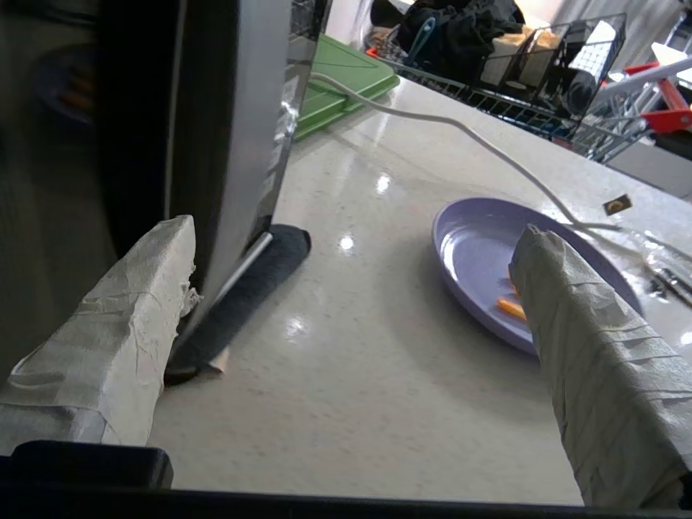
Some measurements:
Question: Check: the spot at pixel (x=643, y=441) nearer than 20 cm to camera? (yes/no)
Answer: yes

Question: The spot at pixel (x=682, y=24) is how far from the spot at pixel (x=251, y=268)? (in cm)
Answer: 419.0 cm

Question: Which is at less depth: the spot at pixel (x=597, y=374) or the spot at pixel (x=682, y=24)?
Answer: the spot at pixel (x=597, y=374)

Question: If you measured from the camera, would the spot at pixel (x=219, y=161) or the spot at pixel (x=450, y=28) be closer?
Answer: the spot at pixel (x=219, y=161)

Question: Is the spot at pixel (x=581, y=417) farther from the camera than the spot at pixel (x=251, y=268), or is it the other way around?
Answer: the spot at pixel (x=251, y=268)

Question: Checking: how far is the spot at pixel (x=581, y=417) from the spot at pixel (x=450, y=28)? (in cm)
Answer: 114.4 cm

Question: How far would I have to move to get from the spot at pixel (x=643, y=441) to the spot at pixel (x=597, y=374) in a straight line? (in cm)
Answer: 1.5 cm

